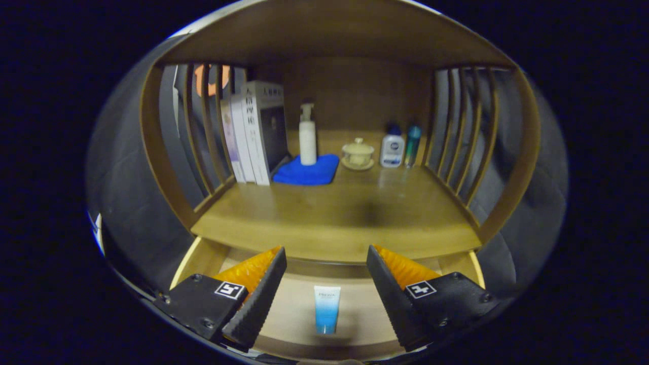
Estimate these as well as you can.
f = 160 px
[request] Range to the blue cloth?
(a) 868 millimetres
(b) 1299 millimetres
(c) 387 millimetres
(d) 579 millimetres
[reply] (c)
[request] Identify the one closer to the camera: the bench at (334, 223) or the lidded cup.
(a) the lidded cup
(b) the bench
[reply] (b)
[request] Give me the direct distance from the pump bottle at (307, 134) to the drawer at (203, 256).
(a) 409 millimetres
(b) 220 millimetres
(c) 760 millimetres
[reply] (a)
[request] In the real world, how wide is the lidded cup?
(a) 77 millimetres
(b) 39 millimetres
[reply] (a)
